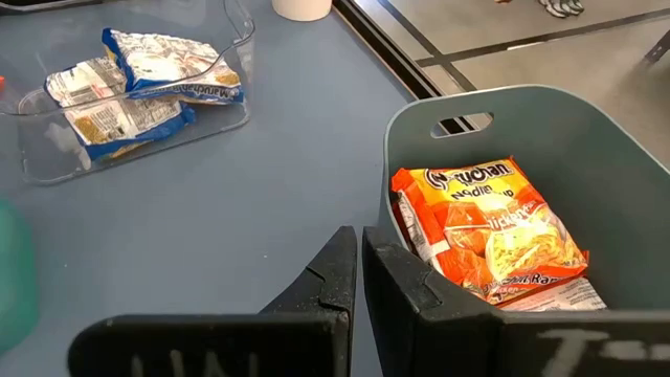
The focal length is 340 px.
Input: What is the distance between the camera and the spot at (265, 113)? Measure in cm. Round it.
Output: ~40 cm
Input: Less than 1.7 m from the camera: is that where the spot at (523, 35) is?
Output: No
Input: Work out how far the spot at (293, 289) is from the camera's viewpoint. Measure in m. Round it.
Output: ~0.07 m
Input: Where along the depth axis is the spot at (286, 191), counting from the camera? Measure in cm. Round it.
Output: ~34 cm
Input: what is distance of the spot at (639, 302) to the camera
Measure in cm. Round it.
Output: ~26 cm
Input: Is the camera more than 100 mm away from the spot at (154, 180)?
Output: Yes
